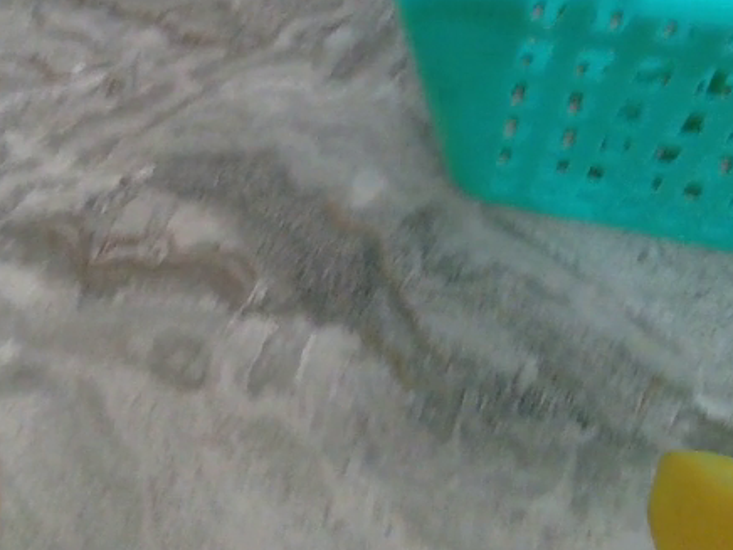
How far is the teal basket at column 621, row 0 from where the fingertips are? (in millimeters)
78
